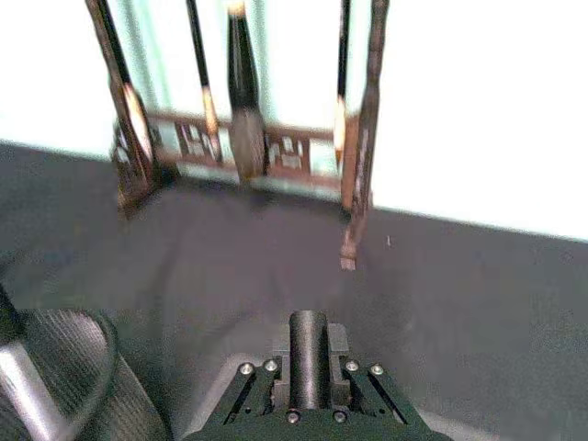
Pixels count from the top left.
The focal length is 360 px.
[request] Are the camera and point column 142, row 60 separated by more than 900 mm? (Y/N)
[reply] N
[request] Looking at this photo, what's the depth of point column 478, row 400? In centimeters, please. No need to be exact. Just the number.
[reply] 22
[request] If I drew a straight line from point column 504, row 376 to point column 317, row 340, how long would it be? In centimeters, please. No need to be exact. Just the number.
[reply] 17
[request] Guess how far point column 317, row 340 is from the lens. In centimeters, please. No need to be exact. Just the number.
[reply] 15
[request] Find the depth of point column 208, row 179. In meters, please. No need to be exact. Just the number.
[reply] 0.46
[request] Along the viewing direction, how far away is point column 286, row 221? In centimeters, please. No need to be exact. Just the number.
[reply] 38
